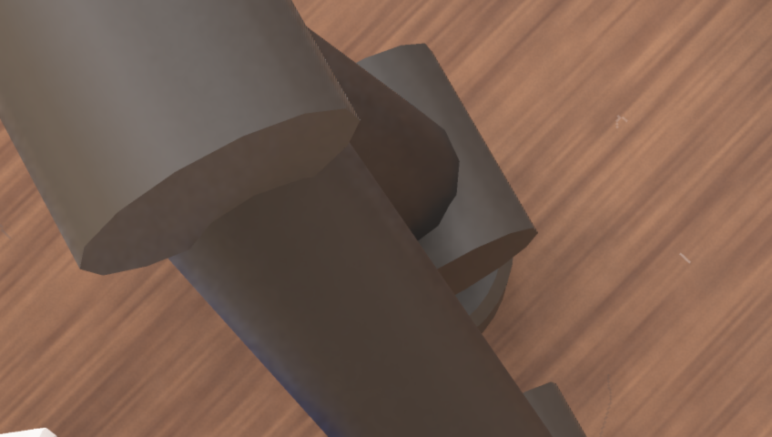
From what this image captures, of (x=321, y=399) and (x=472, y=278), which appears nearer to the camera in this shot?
(x=321, y=399)

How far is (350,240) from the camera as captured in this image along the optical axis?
0.41 m

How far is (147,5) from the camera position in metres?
0.35

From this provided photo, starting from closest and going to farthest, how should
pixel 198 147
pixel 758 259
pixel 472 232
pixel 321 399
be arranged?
1. pixel 198 147
2. pixel 321 399
3. pixel 472 232
4. pixel 758 259

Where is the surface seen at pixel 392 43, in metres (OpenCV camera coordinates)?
(0.002, -0.061, 0.713)

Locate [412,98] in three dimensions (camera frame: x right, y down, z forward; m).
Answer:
(0.007, -0.033, 0.573)

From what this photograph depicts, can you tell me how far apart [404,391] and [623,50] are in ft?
0.94

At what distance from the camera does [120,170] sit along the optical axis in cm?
34.9

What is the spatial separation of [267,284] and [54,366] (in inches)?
11.65

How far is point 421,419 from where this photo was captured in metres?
0.46

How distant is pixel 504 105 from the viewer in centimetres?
70.8

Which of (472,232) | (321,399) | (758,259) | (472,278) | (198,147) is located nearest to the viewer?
(198,147)

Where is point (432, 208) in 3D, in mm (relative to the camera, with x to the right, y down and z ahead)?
(12, -3, 546)

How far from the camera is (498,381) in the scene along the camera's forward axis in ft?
1.60

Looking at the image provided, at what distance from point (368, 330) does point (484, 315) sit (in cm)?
23.0

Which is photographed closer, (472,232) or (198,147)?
(198,147)

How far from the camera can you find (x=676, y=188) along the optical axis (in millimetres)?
701

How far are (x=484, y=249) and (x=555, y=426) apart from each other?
5.4 cm

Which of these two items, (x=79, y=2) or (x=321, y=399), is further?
(x=321, y=399)

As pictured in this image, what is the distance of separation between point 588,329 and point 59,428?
0.590 feet

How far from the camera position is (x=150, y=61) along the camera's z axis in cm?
35.0

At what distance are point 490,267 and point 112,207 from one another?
0.863 ft

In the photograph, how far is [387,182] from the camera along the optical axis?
0.49 meters
